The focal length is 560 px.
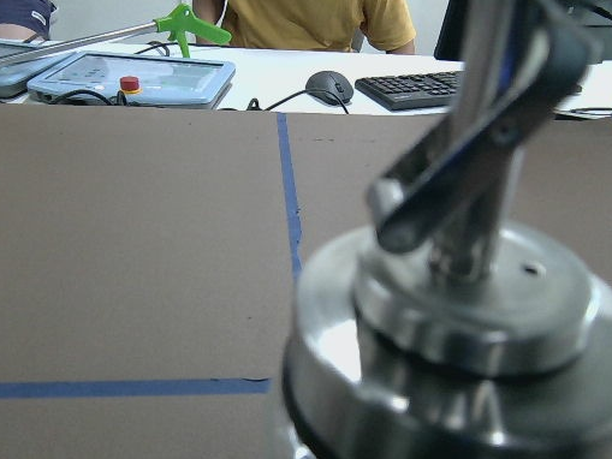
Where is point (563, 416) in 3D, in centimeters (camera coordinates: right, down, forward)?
(3.0, 2.2, 6.6)

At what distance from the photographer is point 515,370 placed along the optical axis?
6.9 centimetres

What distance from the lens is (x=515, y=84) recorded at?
0.209 ft

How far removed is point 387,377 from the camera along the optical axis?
0.070m

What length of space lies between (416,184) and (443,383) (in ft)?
0.082

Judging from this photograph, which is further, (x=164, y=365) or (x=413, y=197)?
(x=164, y=365)

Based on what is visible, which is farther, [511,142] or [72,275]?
[72,275]

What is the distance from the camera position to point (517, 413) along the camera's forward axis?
0.066 metres

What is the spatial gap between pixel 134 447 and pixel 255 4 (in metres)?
1.271

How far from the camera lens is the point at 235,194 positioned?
0.455 metres

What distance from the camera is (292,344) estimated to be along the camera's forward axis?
0.268ft

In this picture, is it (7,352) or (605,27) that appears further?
(605,27)

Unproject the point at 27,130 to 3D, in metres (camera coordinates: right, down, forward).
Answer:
(-0.270, -0.096, 0.533)

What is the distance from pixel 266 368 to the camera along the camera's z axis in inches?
11.54

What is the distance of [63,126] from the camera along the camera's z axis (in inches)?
21.47

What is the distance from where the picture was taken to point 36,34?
4.243 ft

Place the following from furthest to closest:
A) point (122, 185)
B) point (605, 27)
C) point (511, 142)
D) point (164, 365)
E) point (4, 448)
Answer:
point (605, 27) → point (122, 185) → point (164, 365) → point (4, 448) → point (511, 142)

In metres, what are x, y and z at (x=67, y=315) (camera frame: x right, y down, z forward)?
(-0.136, 0.049, 0.317)

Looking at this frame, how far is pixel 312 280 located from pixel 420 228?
0.069 feet

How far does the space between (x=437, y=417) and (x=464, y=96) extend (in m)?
0.039

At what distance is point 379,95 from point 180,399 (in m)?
0.804

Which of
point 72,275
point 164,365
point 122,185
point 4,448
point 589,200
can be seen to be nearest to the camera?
point 4,448

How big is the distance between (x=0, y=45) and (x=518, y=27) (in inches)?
46.25
